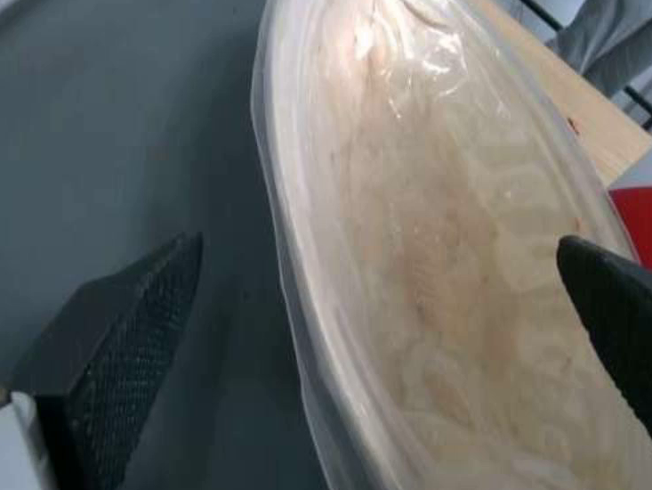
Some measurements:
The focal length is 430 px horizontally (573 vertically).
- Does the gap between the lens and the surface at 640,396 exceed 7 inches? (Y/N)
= N
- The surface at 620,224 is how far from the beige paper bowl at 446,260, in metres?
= 0.070
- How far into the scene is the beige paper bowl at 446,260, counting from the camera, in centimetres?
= 18.3
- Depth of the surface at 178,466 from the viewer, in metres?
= 0.126
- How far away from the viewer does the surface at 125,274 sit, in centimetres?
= 9.5
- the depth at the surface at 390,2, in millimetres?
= 197
